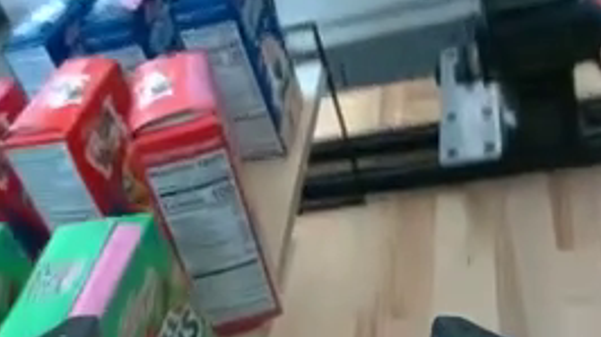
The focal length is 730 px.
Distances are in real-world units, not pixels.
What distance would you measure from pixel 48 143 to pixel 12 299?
0.285 feet

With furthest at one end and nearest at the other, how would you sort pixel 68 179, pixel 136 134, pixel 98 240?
1. pixel 68 179
2. pixel 136 134
3. pixel 98 240

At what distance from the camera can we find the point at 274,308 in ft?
1.21

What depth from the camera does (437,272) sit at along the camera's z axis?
0.58 meters

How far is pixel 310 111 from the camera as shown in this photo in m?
0.54

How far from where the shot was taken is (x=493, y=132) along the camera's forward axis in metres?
0.66

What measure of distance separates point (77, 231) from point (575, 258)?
0.40 m

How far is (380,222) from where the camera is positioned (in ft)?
2.10

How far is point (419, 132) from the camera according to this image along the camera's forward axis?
69.9 cm

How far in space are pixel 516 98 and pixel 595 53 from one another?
2.61 inches

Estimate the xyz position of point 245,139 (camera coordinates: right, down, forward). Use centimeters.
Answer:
(-3.9, -1.9, 49.1)

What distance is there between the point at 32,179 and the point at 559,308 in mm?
361

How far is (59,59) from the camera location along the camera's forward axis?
0.48 metres

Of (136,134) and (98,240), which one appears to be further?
(136,134)

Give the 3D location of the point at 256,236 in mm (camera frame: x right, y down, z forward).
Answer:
(-22, 32, 347)

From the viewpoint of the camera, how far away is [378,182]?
2.193ft

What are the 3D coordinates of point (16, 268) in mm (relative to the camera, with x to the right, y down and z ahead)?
(-120, 42, 295)

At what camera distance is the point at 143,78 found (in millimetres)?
350

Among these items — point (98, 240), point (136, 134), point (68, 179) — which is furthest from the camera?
point (68, 179)

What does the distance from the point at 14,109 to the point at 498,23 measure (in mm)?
351

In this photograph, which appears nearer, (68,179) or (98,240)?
(98,240)

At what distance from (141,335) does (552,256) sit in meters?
0.39
